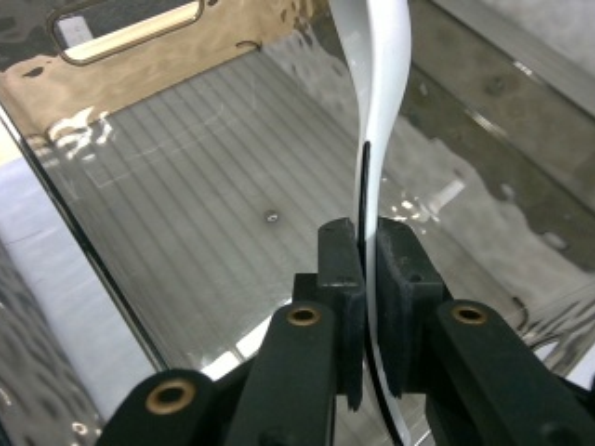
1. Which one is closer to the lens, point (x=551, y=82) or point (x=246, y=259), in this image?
Point (x=246, y=259).
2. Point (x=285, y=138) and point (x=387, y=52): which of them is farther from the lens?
Point (x=285, y=138).
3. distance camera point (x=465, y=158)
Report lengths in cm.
18.1 cm.
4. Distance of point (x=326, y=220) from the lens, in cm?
22.4 cm.
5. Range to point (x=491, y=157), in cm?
16.8 cm.
